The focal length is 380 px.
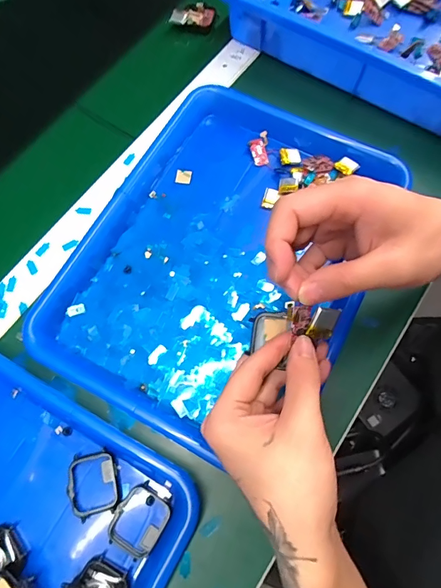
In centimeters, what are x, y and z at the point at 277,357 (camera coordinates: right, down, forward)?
(3.7, 4.1, 24.3)

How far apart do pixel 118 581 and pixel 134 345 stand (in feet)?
0.58

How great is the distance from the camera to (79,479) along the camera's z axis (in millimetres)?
308

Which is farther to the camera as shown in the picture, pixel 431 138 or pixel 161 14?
pixel 161 14

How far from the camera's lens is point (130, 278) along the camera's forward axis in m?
0.36

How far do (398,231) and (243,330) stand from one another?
162 millimetres

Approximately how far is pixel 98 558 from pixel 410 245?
31.3 cm

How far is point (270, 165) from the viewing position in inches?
15.71

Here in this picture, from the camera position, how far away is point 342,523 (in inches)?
15.53

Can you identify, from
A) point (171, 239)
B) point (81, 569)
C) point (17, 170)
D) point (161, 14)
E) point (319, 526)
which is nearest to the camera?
point (319, 526)

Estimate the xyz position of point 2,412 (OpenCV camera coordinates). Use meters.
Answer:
(-0.187, 0.101, 0.323)

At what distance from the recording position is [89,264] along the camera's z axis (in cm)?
35.9

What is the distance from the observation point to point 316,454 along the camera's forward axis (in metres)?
0.21

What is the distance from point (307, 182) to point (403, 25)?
0.26m

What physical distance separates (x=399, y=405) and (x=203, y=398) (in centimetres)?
22.9

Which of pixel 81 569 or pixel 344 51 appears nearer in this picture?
pixel 81 569

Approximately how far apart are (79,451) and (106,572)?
9.0cm

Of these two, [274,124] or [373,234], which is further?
[274,124]

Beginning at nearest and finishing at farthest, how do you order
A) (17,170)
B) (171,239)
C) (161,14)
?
1. (171,239)
2. (17,170)
3. (161,14)

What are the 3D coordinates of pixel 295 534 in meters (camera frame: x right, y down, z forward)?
(0.041, 0.131, 0.206)

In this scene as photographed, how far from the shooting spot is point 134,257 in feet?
1.22

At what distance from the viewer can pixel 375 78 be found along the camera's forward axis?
0.39 metres

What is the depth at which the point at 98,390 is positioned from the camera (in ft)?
1.01
